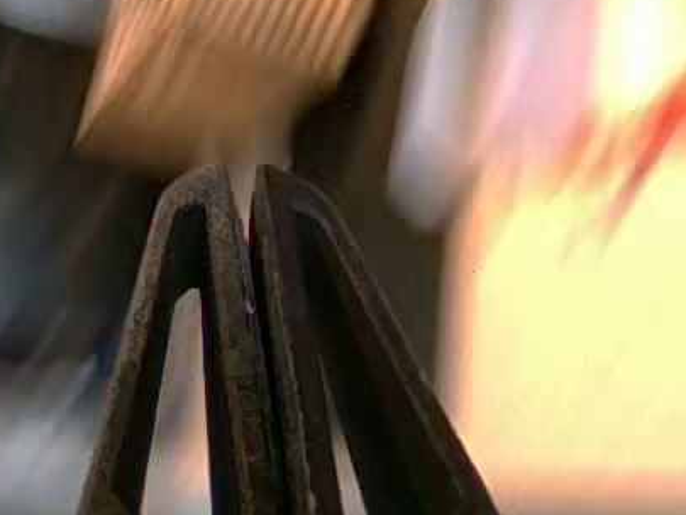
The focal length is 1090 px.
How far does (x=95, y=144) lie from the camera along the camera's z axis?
97.5 centimetres

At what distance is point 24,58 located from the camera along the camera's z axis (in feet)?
3.123

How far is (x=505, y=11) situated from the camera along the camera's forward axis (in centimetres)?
61.2

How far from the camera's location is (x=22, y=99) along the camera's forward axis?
958 millimetres

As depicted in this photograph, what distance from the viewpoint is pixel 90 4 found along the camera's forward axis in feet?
3.240

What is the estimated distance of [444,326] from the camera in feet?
2.192

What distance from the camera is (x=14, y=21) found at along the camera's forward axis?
94.9 cm
